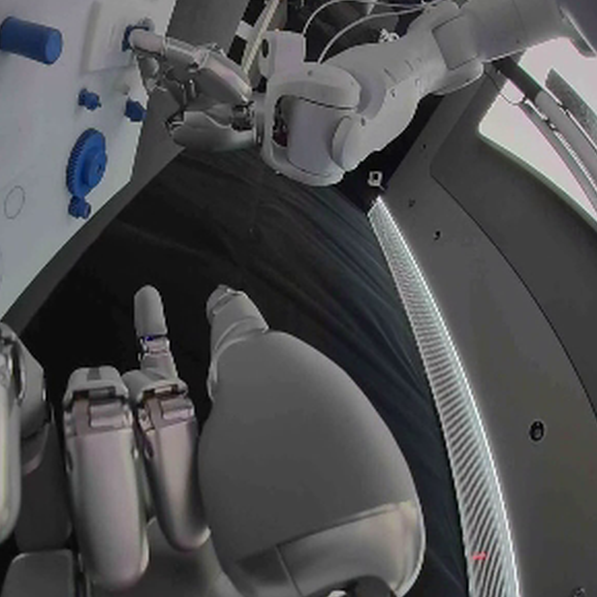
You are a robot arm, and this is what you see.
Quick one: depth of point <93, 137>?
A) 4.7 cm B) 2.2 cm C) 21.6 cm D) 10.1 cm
C
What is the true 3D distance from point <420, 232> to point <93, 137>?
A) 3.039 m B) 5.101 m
A
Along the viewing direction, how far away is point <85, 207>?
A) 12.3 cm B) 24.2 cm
B
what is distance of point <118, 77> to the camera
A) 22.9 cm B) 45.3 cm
A
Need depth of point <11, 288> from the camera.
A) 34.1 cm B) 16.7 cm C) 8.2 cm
B
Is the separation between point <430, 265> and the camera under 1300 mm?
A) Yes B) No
B
